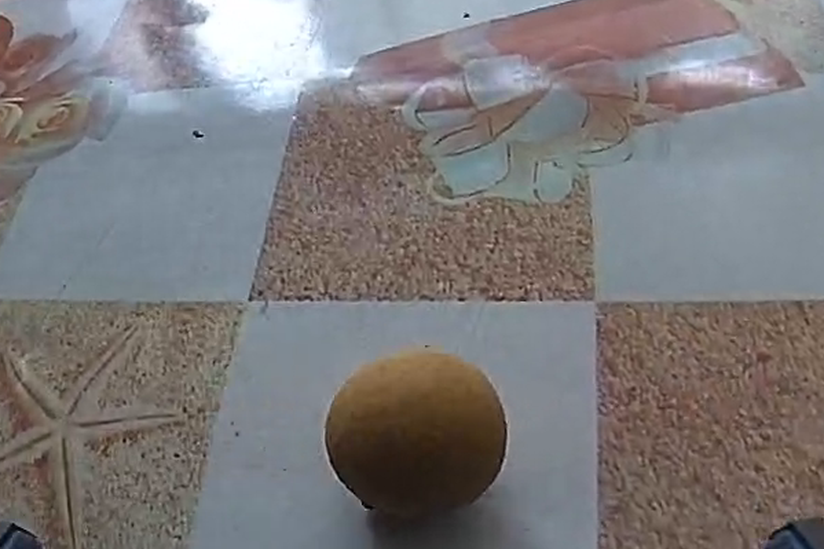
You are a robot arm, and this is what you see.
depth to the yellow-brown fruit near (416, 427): 4.7 in
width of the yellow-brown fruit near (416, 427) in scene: 1.0 in
